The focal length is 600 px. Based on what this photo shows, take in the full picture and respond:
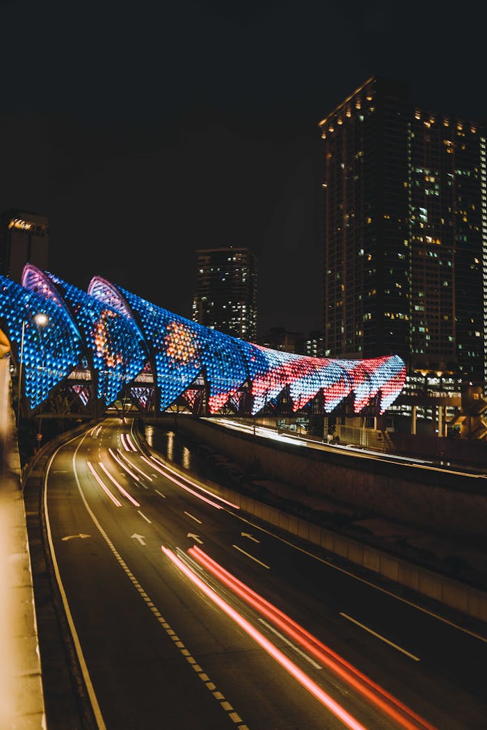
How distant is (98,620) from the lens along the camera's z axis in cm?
1711

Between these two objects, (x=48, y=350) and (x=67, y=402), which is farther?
(x=67, y=402)

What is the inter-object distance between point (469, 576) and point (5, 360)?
39621 mm

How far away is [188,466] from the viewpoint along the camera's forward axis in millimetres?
61906

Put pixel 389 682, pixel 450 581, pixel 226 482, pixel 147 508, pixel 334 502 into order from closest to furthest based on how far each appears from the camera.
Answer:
pixel 389 682, pixel 450 581, pixel 147 508, pixel 334 502, pixel 226 482

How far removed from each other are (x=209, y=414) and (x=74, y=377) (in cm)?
1772

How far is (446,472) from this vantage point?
33156 mm

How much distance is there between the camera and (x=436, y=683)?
13.8 m

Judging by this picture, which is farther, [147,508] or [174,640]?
[147,508]

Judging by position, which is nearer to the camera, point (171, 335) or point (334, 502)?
point (334, 502)

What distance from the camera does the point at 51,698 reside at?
12.4 m

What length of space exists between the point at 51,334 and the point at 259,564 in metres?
41.6

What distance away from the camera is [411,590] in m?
21.2

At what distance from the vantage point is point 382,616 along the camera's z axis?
726 inches

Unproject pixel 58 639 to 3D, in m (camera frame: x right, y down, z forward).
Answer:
(-4.78, 7.09, 15.54)

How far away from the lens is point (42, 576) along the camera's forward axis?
2091 cm

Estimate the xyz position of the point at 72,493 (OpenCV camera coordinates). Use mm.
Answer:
(-11510, 8662, 40469)

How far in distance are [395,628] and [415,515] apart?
59.0ft

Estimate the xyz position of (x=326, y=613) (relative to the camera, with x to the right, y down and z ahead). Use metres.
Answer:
(2.53, 7.57, 18.36)

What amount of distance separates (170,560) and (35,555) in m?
5.27

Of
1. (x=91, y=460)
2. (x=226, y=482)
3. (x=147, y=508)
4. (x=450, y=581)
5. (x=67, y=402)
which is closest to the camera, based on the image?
(x=450, y=581)

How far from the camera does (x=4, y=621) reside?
916cm

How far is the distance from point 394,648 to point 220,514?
20.0 meters
